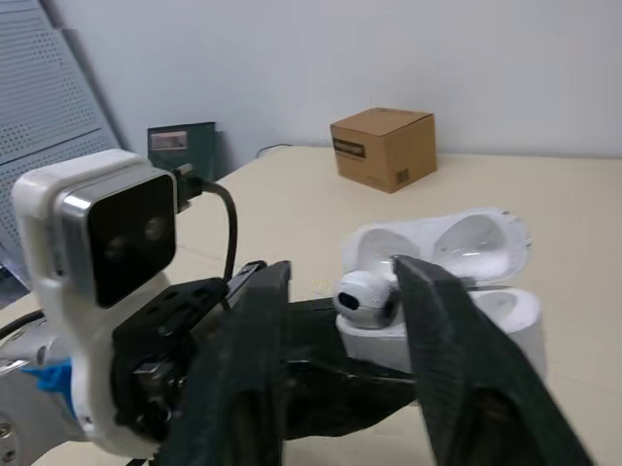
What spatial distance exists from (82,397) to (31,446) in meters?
0.061

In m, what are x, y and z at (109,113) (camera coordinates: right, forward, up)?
(-0.674, 1.244, 0.405)

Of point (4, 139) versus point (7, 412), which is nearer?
point (7, 412)

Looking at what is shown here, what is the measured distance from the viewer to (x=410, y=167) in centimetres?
59.6

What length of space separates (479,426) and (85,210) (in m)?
0.111

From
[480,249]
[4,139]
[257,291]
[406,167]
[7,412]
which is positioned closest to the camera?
[257,291]

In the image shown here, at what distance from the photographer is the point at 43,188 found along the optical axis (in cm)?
10.7

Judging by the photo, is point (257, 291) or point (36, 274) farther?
point (36, 274)

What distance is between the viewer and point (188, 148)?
3.503 ft

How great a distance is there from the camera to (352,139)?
616 mm

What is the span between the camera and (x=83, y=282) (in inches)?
4.56

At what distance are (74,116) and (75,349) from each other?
1.302 metres

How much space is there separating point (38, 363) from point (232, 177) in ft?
2.179

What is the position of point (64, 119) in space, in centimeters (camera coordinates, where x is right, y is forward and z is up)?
(-76.2, 114.9, 35.4)

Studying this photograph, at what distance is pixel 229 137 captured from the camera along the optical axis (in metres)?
1.036

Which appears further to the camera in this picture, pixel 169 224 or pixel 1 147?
pixel 1 147

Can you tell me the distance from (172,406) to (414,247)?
0.094 meters

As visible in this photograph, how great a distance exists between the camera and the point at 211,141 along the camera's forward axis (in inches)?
40.97

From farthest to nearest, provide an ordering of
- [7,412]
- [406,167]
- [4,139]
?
[4,139] > [406,167] > [7,412]

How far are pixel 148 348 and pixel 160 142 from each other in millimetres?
1090

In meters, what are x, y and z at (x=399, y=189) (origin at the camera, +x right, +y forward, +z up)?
(0.135, 0.592, 0.071)

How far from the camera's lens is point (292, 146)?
2.924 ft

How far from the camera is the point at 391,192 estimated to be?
586 millimetres
